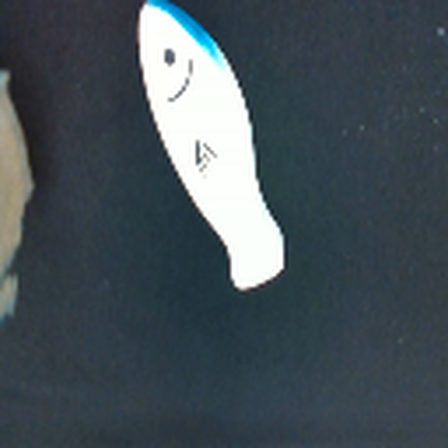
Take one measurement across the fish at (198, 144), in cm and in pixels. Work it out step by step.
Actual size: about 3.5 cm
Edge pixels: (169, 156), (250, 124)
Size in pixels = sqrt((250 - 169)^2 + (156 - 124)^2) = 87 px
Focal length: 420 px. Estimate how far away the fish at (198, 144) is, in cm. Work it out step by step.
Depth = focal length * actual size / size in pixels = 420 * 3.5 / 87 = 16.9 cm
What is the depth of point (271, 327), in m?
0.235
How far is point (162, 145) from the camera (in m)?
0.192
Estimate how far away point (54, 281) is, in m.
0.221
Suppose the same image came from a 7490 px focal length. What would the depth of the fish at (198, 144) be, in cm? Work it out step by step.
Depth = focal length * actual size / size in pixels = 7490 * 3.5 / 87 = 301.3 cm
